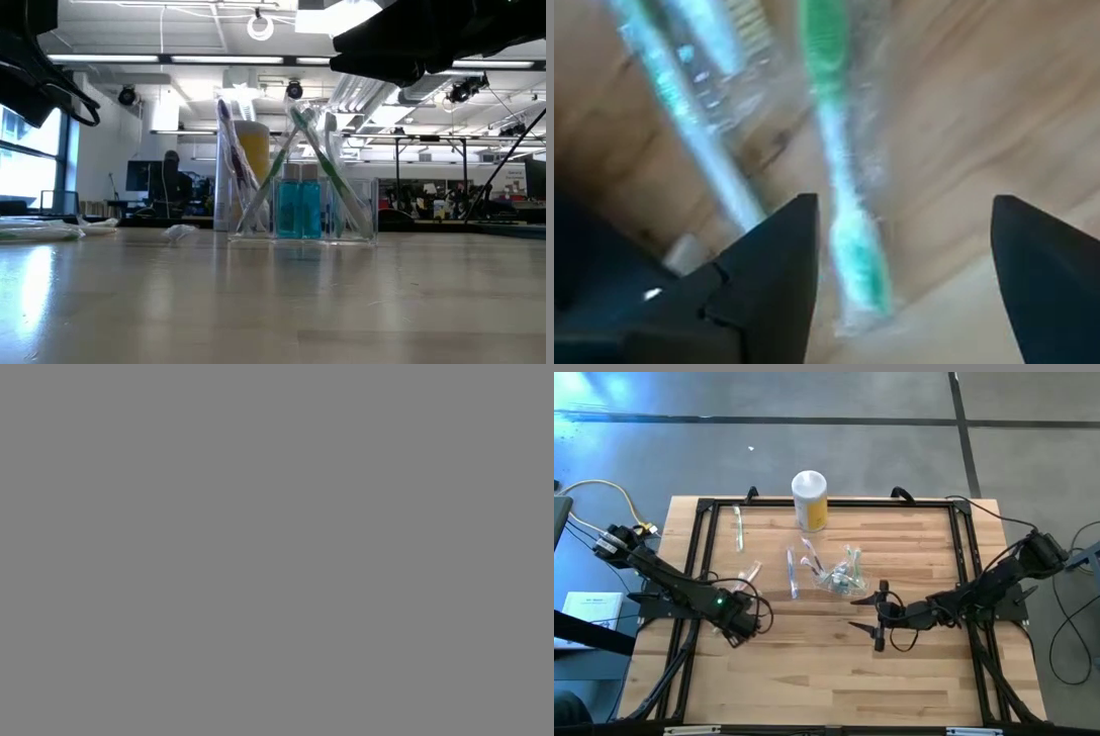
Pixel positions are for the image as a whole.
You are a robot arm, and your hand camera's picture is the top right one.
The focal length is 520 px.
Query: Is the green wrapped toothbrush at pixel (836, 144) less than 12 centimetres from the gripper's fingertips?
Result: yes
